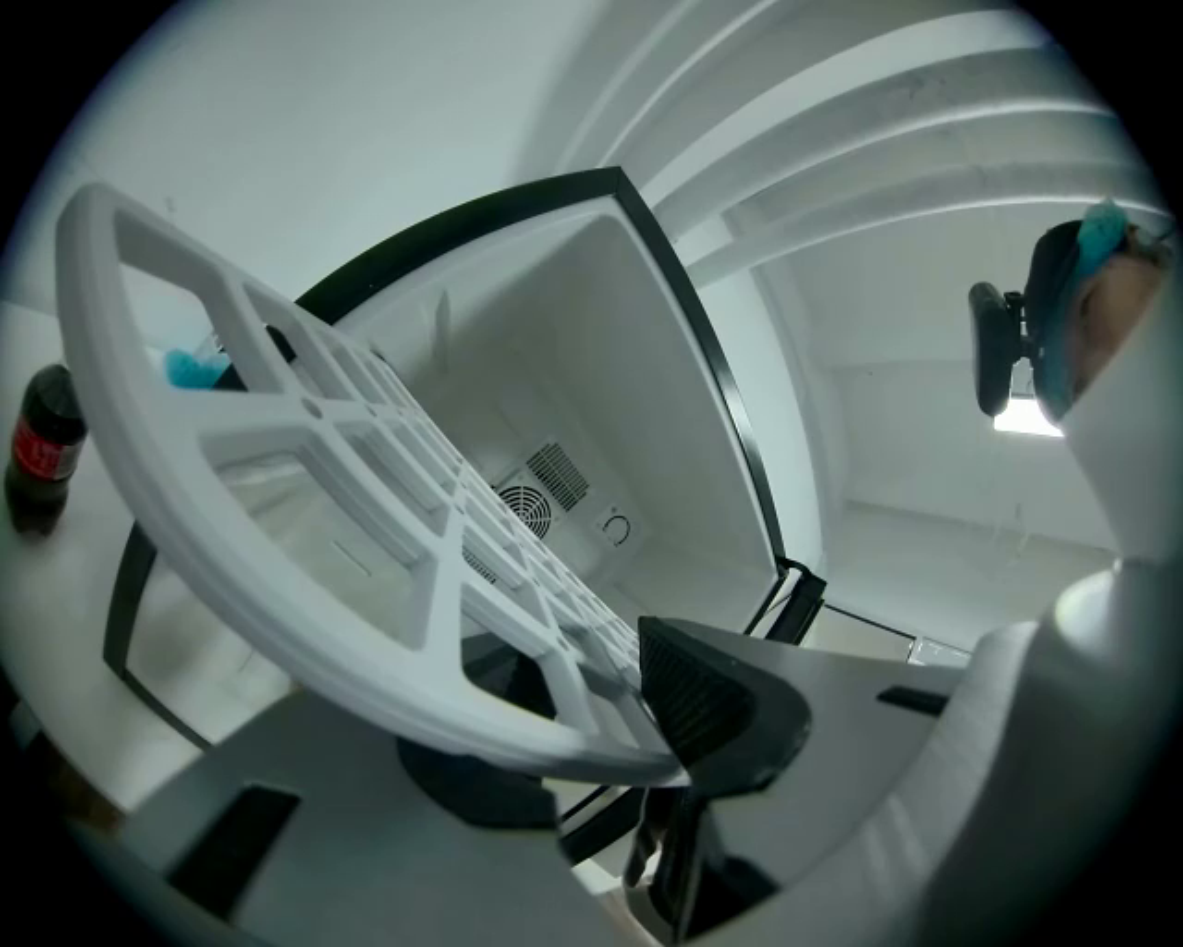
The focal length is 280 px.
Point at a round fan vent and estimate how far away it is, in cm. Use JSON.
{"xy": [531, 507], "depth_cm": 33.4}
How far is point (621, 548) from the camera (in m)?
0.413
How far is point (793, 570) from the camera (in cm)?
27.3
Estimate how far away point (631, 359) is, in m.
0.203
